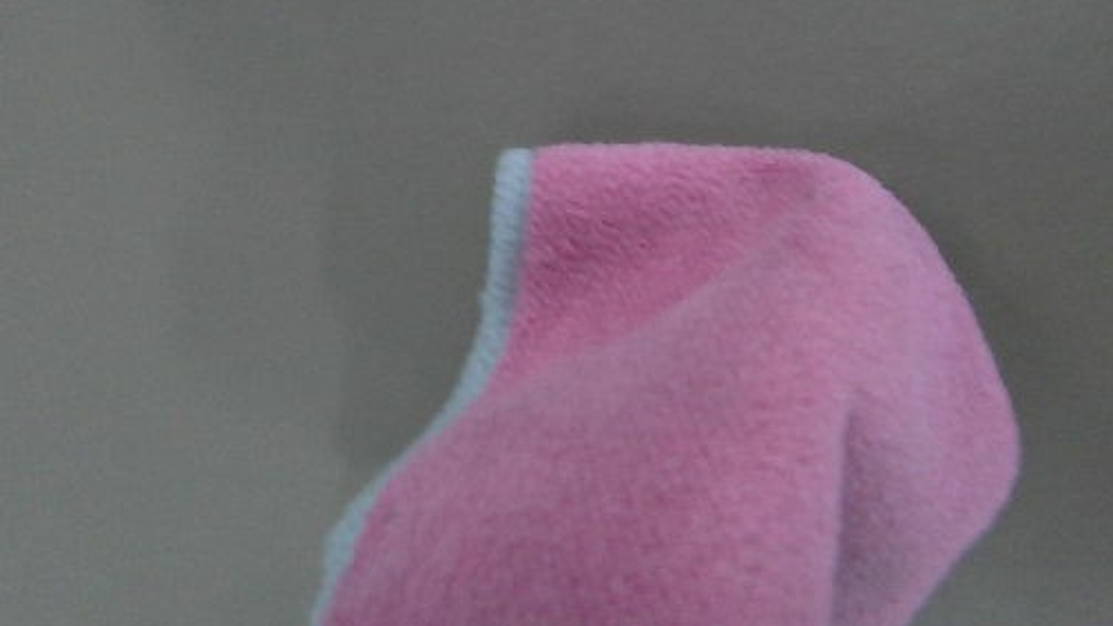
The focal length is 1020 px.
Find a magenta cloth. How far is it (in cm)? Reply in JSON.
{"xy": [735, 441], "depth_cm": 13.7}
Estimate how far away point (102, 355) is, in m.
0.20
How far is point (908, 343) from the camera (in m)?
0.15
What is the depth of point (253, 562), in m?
0.20
